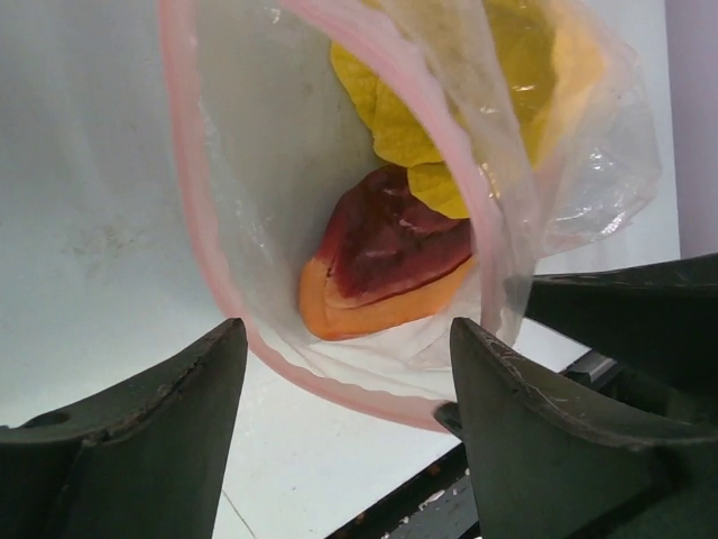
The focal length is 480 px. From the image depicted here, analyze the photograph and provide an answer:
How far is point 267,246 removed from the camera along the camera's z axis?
22.3 centimetres

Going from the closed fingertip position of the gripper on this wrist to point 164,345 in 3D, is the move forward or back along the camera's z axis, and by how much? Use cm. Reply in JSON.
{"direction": "forward", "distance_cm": 4.2}

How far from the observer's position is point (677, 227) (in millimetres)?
659

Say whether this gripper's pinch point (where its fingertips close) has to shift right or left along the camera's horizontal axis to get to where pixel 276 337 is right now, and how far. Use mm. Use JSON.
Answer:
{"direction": "left", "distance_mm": 35}

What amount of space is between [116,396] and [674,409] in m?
0.193

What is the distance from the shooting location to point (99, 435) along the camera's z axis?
2.51 inches

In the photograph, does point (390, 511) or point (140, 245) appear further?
point (390, 511)

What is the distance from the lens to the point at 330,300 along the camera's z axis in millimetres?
221

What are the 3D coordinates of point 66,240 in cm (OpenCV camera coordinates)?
(-10.3, -1.0, 16.8)

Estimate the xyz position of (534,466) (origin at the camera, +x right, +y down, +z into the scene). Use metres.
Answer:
(0.030, 0.033, 0.082)

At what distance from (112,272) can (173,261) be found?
23 millimetres

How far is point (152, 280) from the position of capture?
18.8 centimetres

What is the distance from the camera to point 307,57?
0.239 metres

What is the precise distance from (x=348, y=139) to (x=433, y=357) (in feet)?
0.444

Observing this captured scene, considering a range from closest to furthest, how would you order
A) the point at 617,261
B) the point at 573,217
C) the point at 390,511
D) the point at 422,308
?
the point at 422,308, the point at 390,511, the point at 573,217, the point at 617,261

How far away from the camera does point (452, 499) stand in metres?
0.317

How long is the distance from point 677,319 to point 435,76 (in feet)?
0.364

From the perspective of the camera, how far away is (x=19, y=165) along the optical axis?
158 mm

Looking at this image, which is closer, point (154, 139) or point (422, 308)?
point (154, 139)

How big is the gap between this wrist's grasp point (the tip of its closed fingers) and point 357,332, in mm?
82

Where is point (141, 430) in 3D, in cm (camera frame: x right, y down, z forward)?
(-3.4, 2.5, 7.5)

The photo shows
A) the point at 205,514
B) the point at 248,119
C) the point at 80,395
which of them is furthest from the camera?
the point at 248,119

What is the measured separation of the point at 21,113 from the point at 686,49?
78.5cm

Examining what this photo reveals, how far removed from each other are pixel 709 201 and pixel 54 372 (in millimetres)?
793

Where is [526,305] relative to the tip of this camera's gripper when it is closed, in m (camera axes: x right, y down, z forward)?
(0.068, -0.004, 0.036)

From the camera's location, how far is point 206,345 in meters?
0.116
